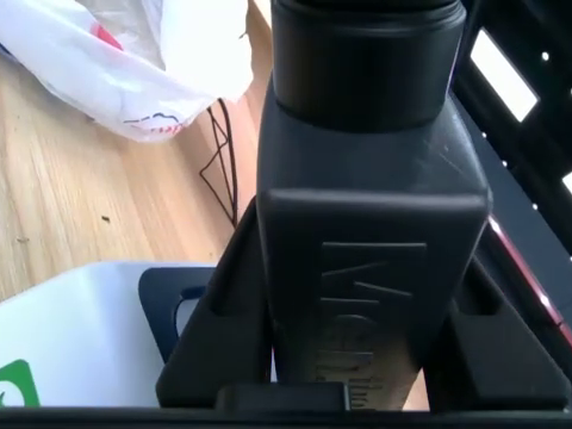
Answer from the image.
point-to-point distance the bottle seen at (372, 227)–the spot at pixel (181, 171): 37.6 centimetres.
deeper of the bottle seen at (372, 227) and the scanner seen at (39, 356): The scanner.
the spot at pixel (209, 162) depth: 51.3 centimetres.
the spot at pixel (422, 336) depth value: 7.5 centimetres.
the spot at pixel (412, 361) distance to camera: 8.2 centimetres.
shallower of the spot at pixel (140, 347) and the spot at pixel (396, 142): The spot at pixel (396, 142).
